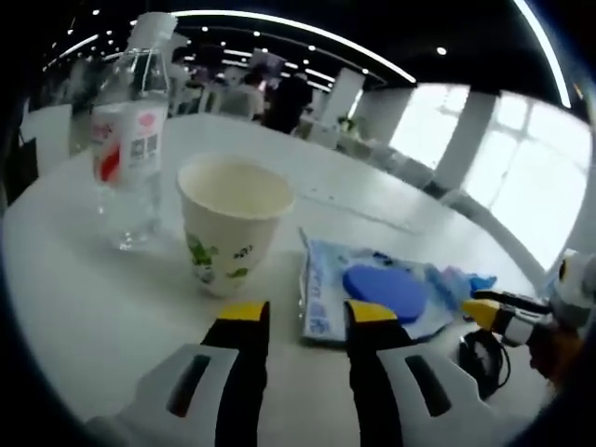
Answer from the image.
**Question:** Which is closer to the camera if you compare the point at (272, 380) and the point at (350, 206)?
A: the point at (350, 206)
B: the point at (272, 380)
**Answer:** B

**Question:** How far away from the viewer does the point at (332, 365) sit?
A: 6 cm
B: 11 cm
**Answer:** B

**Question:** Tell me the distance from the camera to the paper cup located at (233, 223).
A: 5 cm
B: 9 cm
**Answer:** B

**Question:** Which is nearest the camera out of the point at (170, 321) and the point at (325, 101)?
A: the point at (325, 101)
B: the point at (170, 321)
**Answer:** B

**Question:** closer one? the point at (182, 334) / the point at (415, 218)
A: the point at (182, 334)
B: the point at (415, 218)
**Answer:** A

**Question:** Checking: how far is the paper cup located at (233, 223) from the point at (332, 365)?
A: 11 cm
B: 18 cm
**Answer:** A

